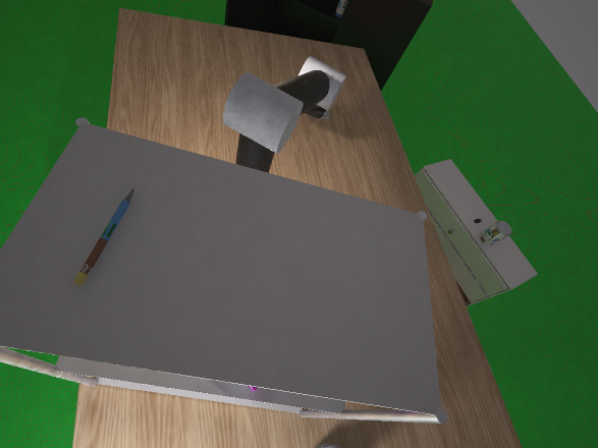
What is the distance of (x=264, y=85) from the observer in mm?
554

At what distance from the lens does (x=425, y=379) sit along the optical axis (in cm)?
38.8

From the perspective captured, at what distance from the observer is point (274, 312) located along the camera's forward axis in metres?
0.375

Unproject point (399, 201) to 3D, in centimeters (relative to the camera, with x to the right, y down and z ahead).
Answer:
(38.9, -8.8, 129.0)

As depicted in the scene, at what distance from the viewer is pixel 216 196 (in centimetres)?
42.8

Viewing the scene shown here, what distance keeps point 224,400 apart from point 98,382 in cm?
28.9

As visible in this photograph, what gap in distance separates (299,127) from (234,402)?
991 mm

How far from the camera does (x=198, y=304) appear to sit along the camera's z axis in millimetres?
355

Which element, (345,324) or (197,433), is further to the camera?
(197,433)

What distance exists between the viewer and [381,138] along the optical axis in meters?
1.439

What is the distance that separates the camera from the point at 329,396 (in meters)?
0.348

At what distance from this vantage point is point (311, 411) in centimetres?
74.8

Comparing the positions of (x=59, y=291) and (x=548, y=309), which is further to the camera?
(x=548, y=309)

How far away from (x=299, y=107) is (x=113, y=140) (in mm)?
290

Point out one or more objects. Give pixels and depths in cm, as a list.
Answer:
- pen [102,241]: 35.0 cm

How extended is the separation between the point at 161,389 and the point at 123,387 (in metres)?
0.083

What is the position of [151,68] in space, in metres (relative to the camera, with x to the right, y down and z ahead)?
(-0.561, -0.589, 1.258)

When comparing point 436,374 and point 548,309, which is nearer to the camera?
point 436,374
